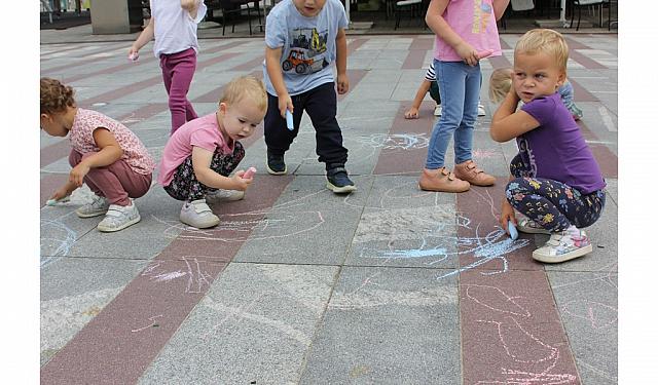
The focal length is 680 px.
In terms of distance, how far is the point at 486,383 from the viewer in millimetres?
2232

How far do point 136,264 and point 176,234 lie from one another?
41cm

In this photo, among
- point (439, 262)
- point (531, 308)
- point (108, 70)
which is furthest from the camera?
point (108, 70)

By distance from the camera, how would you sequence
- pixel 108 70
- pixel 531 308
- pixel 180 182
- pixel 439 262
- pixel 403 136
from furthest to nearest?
1. pixel 108 70
2. pixel 403 136
3. pixel 180 182
4. pixel 439 262
5. pixel 531 308

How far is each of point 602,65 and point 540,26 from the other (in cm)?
726

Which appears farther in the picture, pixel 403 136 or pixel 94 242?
pixel 403 136

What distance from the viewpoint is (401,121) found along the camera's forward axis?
6371 millimetres

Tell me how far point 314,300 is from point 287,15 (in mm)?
1931

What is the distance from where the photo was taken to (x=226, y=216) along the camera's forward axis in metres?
3.98

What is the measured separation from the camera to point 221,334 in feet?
8.64

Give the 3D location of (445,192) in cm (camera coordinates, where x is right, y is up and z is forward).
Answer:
(72, 0, 421)

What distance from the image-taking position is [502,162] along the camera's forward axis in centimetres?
489

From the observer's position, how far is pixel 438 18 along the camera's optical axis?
13.0 feet

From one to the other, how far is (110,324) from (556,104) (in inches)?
86.9

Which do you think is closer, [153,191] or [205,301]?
[205,301]

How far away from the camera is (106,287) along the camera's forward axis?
10.1 ft

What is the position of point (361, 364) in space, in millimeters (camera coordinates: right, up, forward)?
(113, -603, 2375)

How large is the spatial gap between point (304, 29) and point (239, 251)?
1.49m

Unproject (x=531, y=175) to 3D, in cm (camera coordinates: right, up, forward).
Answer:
(101, 9, 339)

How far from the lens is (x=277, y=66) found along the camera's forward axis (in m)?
4.09

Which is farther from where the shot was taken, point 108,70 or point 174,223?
point 108,70

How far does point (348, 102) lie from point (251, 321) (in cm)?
496

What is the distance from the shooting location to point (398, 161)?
5000 millimetres
